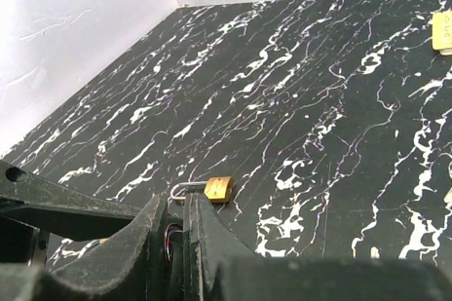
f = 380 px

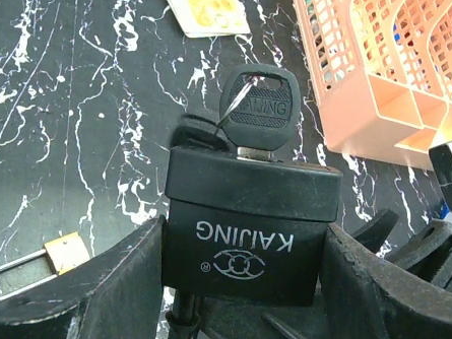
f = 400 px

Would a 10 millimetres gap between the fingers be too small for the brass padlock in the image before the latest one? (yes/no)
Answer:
yes
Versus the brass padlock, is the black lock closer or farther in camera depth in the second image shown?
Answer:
closer
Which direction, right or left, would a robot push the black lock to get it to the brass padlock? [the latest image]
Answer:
left
